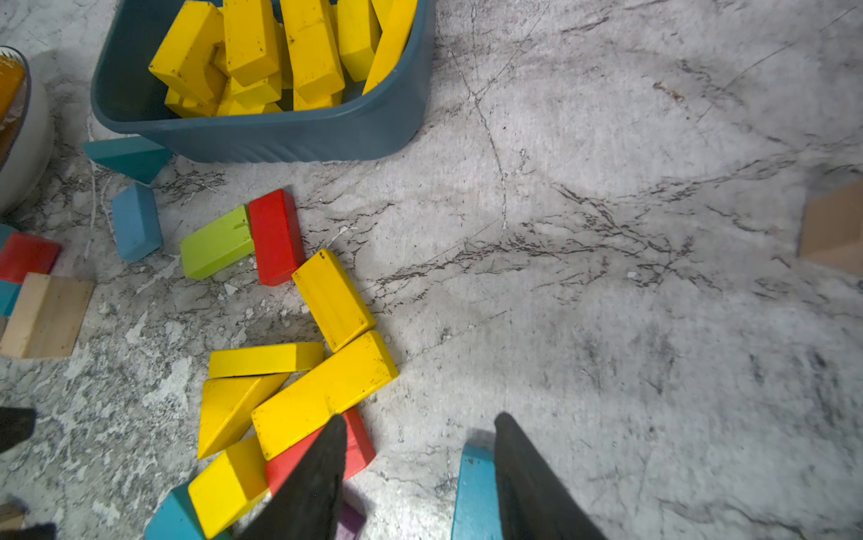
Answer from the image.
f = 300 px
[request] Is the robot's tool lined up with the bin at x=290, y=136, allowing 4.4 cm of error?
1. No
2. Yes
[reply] 1. No
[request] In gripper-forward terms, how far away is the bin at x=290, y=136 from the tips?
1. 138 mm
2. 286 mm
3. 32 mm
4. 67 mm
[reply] 1. 138 mm
